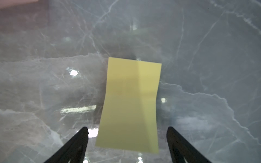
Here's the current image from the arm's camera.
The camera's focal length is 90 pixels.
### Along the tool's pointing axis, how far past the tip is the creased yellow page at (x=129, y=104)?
About 0.009 metres.

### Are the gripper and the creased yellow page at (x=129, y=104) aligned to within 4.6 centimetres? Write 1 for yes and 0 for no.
1

